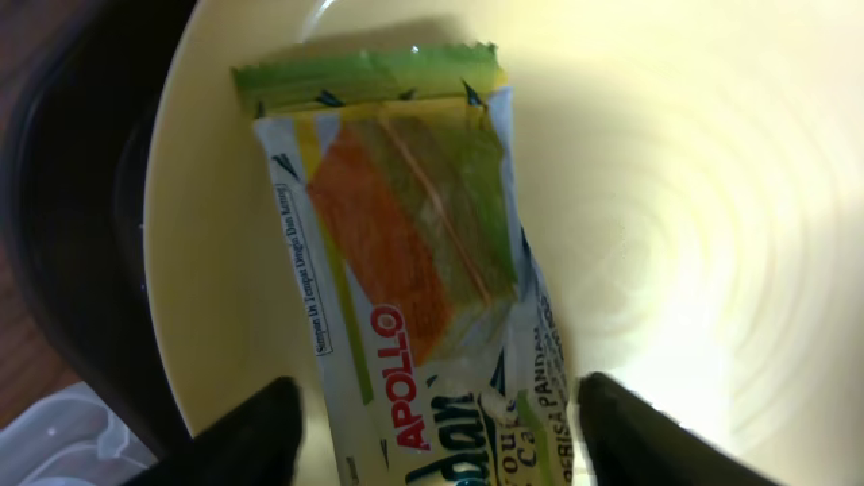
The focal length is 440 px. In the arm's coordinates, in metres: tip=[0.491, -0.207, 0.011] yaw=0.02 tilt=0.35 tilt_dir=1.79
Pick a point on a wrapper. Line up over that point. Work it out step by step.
Wrapper: pixel (385, 127)
Spot straight below the gripper: (430, 398)
Error right in the picture: about -0.010 m
Error up in the picture: about 0.057 m
Picture right, in the arm's axes = (cos(yaw), sin(yaw)) = (cos(0.02), sin(0.02)) = (1.000, 0.020)
Picture up, in the arm's axes = (-sin(yaw), cos(yaw)) = (-0.020, 1.000)
Move = error right * picture right + error up * picture up = -0.010 * (1.000, 0.020) + 0.057 * (-0.020, 1.000) = (-0.011, 0.057) m
New position = tip + move = (0.491, -0.207) + (-0.011, 0.057) = (0.480, -0.150) m
Distance to move = sqrt((-0.011)^2 + 0.057^2) = 0.058 m
Already lined up (within 0.02 m)? 0.058 >= 0.02, so no
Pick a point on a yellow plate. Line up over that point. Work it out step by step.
Yellow plate: pixel (689, 105)
Spot straight below the gripper: (430, 398)
Error right in the picture: about 0.053 m
Error up in the picture: about 0.064 m
Picture right, in the arm's axes = (cos(yaw), sin(yaw)) = (cos(0.02), sin(0.02)) = (1.000, 0.020)
Picture up, in the arm's axes = (-sin(yaw), cos(yaw)) = (-0.020, 1.000)
Move = error right * picture right + error up * picture up = 0.053 * (1.000, 0.020) + 0.064 * (-0.020, 1.000) = (0.052, 0.065) m
New position = tip + move = (0.491, -0.207) + (0.052, 0.065) = (0.543, -0.142) m
Distance to move = sqrt(0.052^2 + 0.065^2) = 0.083 m
Already lined up (within 0.02 m)? 0.083 >= 0.02, so no
